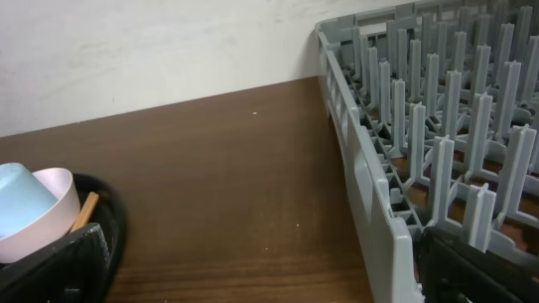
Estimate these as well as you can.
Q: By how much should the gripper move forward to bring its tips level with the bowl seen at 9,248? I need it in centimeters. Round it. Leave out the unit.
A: 16
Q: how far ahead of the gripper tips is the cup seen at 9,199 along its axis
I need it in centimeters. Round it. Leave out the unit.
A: 19
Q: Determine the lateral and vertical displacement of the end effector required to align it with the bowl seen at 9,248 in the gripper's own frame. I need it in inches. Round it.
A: 10 to the left; 7 down
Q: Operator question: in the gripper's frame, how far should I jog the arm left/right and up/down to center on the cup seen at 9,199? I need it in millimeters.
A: 251 to the left; 132 down
